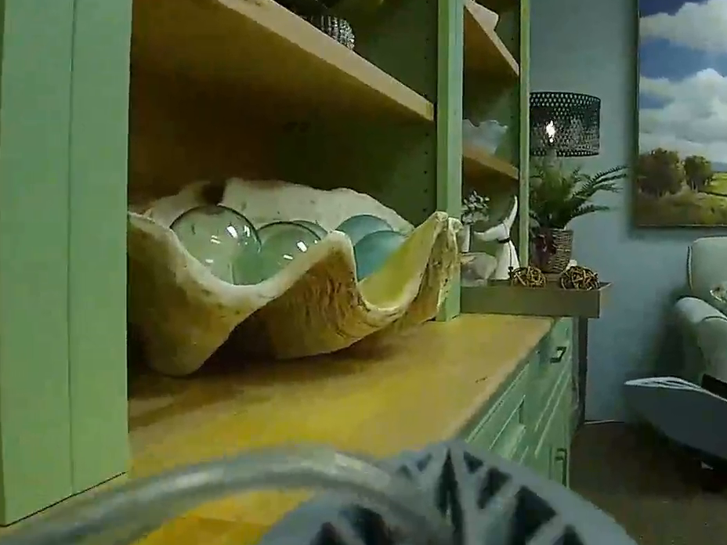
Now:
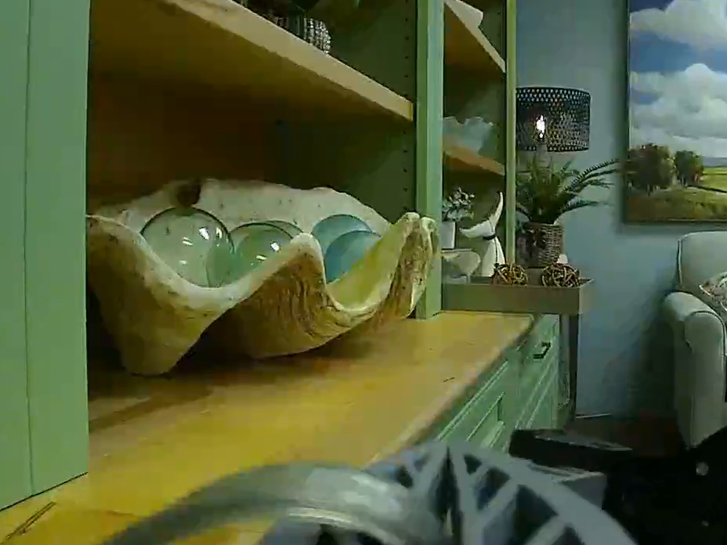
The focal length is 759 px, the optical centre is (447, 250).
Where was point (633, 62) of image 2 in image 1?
[643, 67]
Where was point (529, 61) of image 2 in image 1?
[541, 65]
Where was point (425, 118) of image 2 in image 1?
[446, 119]
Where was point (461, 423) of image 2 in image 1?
[488, 425]
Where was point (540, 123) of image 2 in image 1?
[551, 127]
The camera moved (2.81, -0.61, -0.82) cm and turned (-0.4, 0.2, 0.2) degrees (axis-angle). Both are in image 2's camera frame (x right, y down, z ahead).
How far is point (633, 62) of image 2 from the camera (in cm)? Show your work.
Match in image 1: (643, 67)
Lens distortion: small
With the camera's turn undone = (643, 67) rotated by (0.4, -0.2, -0.2) degrees = (640, 61)
Parallax in x = 640 - 633 = 7 px, too small to triangulate
Estimated depth ≈ 356.4 cm
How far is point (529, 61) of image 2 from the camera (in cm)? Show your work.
Match in image 1: (541, 65)
Lens distortion: small
With the camera's turn undone = (541, 65) rotated by (0.4, -0.2, -0.2) degrees = (538, 59)
Parallax in x = 538 - 529 = 9 px, too small to triangulate
Estimated depth ≈ 366.2 cm
